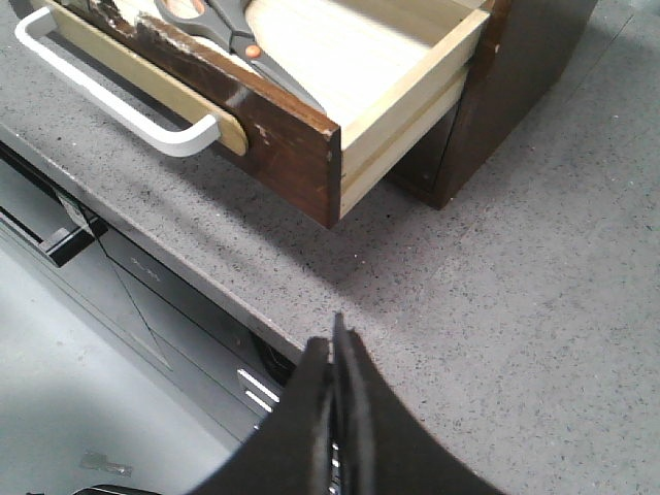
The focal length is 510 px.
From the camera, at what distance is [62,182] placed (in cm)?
47.5

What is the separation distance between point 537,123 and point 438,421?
1.057ft

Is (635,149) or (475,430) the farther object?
(635,149)

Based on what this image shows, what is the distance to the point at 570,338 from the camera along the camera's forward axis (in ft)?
1.235

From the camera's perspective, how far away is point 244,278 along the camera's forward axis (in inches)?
15.67

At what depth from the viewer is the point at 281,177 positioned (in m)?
0.286

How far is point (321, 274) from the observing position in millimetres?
401

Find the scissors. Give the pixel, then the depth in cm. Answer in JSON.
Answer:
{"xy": [222, 25], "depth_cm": 37.0}

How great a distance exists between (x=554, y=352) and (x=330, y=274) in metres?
0.173

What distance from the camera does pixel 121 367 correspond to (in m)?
1.197

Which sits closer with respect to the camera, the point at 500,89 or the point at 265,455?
the point at 265,455

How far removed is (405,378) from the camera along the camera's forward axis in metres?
0.354

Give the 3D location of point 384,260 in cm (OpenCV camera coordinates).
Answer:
(4.6, 2.0, 40.9)

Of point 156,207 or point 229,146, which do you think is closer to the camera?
point 229,146

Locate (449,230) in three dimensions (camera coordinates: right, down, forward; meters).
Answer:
(0.103, -0.004, 0.429)

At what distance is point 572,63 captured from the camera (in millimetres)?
570

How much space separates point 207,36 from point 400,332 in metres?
0.258

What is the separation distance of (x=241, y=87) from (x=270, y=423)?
201 mm
